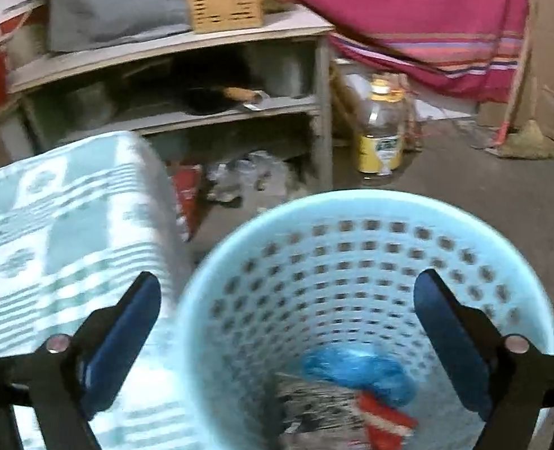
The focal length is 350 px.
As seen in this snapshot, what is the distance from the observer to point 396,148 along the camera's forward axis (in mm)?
1019

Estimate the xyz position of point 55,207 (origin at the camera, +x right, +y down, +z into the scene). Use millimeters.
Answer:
(-259, -12, 346)

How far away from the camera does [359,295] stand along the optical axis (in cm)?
35.4

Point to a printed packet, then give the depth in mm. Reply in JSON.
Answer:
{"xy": [324, 424], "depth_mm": 306}

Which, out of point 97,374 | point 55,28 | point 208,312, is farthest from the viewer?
point 55,28

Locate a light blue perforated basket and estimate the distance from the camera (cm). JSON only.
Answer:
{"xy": [357, 250], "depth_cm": 31.7}

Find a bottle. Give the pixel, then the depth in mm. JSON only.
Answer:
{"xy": [380, 132], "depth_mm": 992}

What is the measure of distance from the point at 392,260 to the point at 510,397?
0.27 metres

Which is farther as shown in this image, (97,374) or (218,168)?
(218,168)

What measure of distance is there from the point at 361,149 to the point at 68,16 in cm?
95.4

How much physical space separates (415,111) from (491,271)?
1.19m

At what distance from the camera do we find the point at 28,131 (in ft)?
2.28

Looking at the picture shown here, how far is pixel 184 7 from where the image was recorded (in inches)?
25.01

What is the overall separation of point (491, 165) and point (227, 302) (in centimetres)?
123.1

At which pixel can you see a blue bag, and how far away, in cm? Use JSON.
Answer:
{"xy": [357, 368], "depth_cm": 37.2}

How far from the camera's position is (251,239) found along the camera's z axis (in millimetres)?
263

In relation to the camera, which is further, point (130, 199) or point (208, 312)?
point (130, 199)

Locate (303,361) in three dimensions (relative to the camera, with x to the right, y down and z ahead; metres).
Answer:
(0.030, 0.162, 0.387)

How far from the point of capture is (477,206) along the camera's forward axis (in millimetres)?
973

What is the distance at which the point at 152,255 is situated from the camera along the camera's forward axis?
0.938ft

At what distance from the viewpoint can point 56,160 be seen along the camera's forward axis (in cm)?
41.8
